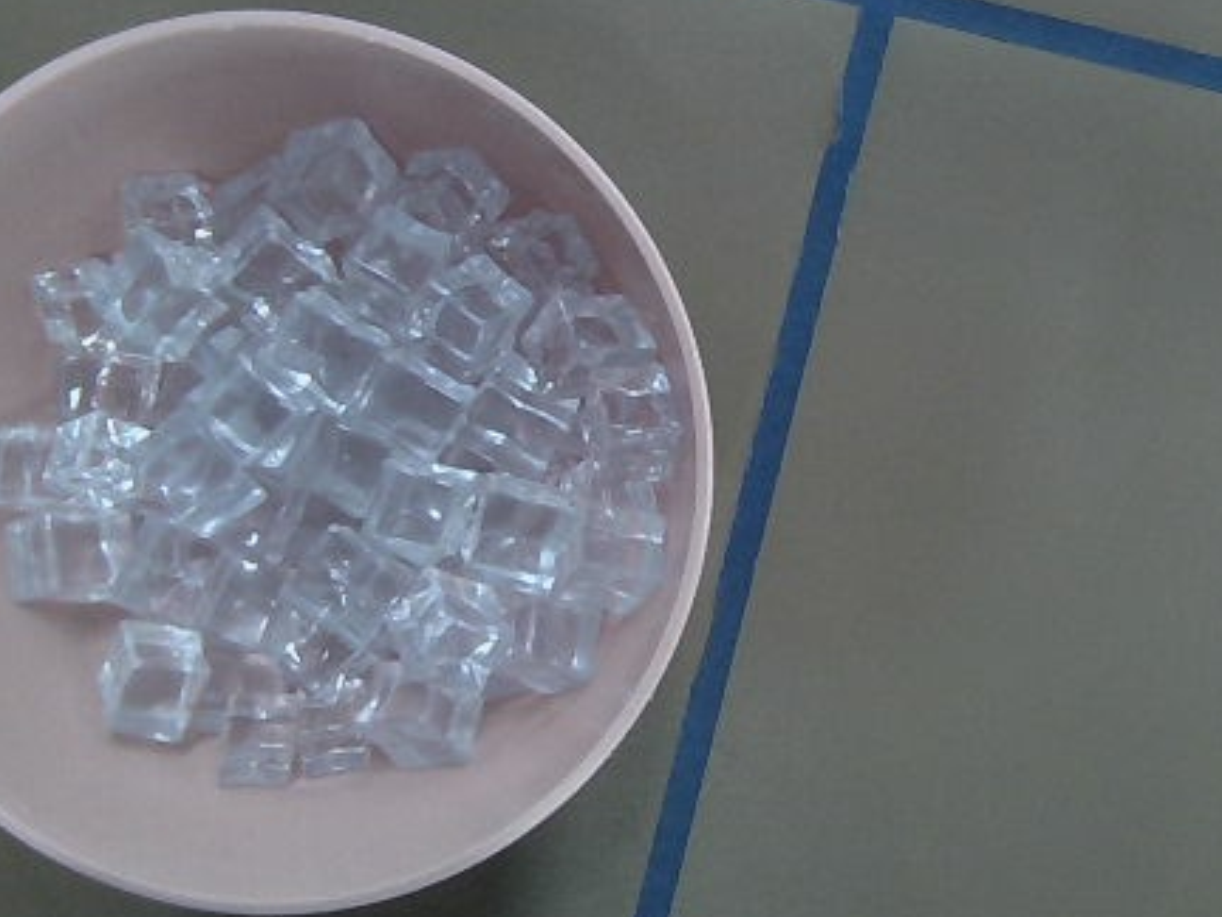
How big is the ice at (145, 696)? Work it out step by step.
Actual size ~ 3.0 cm
Endpoints: (131, 738), (171, 626)
Size in the image = sqrt((171 - 131)**2 + (738 - 626)**2) = 119 px
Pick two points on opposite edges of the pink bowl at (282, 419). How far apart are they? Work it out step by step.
Actual size ~ 20.1 cm
Endpoints: (282, 12), (282, 912)
Size in the image = 912 - 12 = 900 px
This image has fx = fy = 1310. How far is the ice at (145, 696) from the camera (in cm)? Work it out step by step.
Distance from the camera = focal length * actual size / size in the image = 1310 * 3.0 / 119 = 33.0 cm
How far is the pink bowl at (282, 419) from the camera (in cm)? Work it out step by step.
Distance from the camera = focal length * actual size / size in the image = 1310 * 20.1 / 900 = 29.3 cm
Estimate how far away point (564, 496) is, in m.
0.335
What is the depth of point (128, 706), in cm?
34.0
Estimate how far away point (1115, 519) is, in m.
0.386
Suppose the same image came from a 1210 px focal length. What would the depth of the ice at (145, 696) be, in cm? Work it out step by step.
Distance from the camera = focal length * actual size / size in the image = 1210 * 3.0 / 119 = 30.5 cm
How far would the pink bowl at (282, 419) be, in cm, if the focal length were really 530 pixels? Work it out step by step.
Distance from the camera = focal length * actual size / size in the image = 530 * 20.1 / 900 = 11.8 cm
